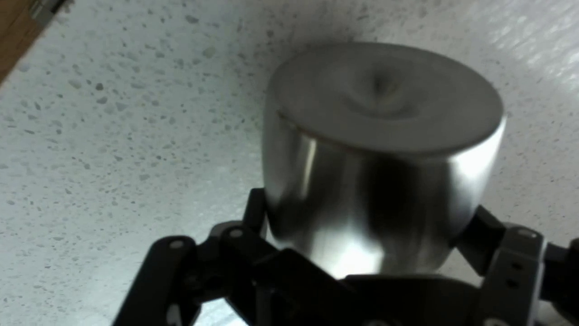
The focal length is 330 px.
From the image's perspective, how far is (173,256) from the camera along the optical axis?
10.1 centimetres

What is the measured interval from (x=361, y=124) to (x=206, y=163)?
100mm

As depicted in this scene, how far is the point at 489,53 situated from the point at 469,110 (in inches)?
2.77

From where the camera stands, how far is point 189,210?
200mm

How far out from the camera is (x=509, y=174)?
0.746 ft

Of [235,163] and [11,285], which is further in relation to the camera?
[11,285]

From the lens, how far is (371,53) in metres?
0.142

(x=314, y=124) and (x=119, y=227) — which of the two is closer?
(x=314, y=124)

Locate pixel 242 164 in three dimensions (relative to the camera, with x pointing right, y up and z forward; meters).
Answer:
(-0.028, 0.000, 0.184)

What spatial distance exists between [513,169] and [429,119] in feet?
0.508

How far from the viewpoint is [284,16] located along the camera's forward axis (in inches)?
5.33

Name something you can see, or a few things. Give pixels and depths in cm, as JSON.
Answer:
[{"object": "tabletop", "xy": [127, 154], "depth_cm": 16.6}, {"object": "silver cup", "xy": [384, 168], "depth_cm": 9.9}]

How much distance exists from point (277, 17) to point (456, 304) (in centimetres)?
11.8

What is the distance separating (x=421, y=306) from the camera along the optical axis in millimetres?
85

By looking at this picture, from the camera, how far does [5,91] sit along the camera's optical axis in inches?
5.35

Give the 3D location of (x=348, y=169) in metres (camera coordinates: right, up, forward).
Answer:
(0.017, -0.002, 0.101)

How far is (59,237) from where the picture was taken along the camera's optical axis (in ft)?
0.644
